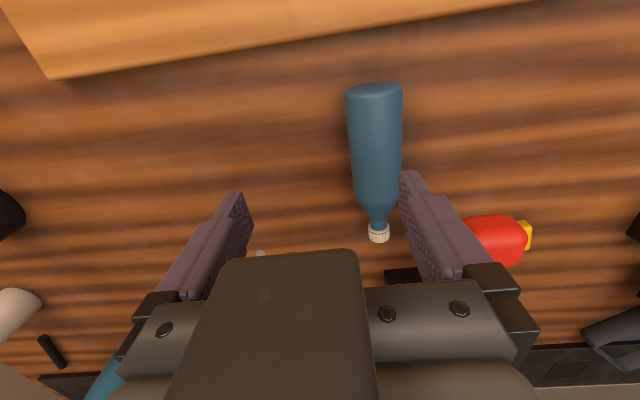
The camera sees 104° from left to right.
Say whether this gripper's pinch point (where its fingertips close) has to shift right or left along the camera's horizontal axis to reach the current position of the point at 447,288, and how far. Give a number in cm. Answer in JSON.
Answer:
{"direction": "right", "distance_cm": 3.3}

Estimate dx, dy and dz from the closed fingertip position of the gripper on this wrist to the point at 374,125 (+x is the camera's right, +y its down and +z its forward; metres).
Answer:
(0.046, -0.065, 0.060)

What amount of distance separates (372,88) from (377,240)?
0.17m

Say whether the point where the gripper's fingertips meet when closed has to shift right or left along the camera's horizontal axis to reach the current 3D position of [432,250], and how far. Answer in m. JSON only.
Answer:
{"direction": "right", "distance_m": 0.042}

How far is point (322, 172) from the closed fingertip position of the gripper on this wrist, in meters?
0.15

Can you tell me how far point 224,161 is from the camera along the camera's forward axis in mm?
294

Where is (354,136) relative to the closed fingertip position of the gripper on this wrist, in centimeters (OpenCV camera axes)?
(3.1, -5.9, 7.6)

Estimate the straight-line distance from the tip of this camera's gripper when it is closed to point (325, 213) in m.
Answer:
0.18

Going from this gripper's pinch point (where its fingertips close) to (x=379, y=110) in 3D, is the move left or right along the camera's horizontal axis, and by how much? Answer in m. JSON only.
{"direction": "right", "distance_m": 0.049}

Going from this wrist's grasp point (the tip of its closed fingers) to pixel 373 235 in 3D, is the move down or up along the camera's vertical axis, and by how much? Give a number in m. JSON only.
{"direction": "down", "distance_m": 0.043}

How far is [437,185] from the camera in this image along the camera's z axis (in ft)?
1.01

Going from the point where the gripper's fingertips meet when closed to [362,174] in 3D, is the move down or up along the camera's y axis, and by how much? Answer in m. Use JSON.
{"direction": "up", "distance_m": 0.025}

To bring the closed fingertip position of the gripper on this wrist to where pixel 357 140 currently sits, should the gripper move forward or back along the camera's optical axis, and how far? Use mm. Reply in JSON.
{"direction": "forward", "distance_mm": 75}

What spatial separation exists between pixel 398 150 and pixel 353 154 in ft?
0.14

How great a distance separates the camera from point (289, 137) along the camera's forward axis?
0.28m

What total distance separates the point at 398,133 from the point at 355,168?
0.05m

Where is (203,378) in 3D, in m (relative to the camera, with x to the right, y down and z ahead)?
(-0.017, 0.026, 0.037)

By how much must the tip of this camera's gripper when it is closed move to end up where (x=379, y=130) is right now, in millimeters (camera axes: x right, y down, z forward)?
(51, -61, 62)

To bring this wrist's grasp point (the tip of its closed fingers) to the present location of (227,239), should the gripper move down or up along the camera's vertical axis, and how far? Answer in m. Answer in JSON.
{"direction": "down", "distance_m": 0.020}

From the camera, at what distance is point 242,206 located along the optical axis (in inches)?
6.04
